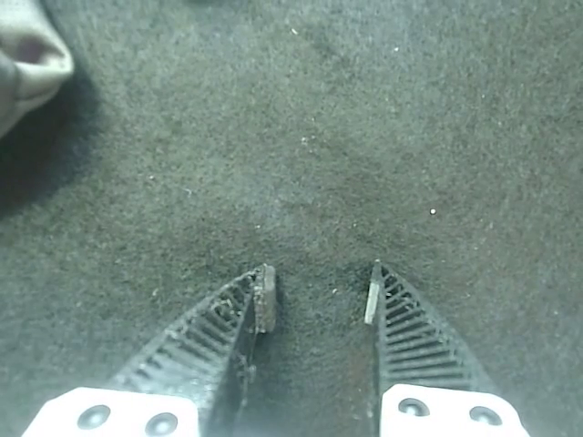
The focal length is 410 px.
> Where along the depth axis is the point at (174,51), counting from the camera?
approximately 13.3 cm
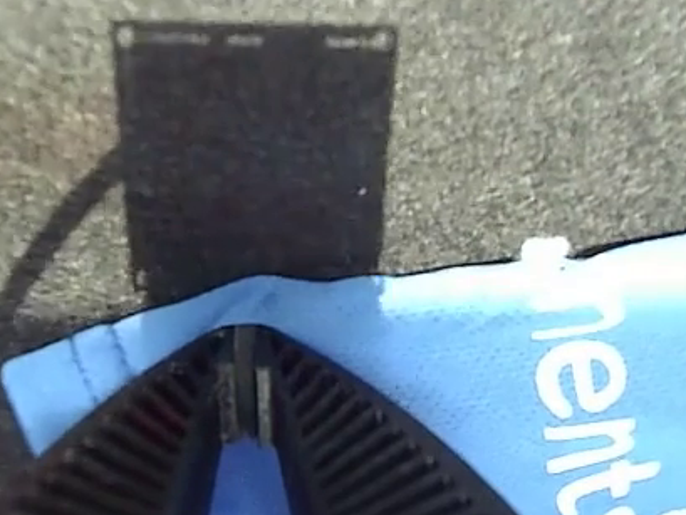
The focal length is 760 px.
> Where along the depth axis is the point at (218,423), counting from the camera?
approximately 11.8 cm
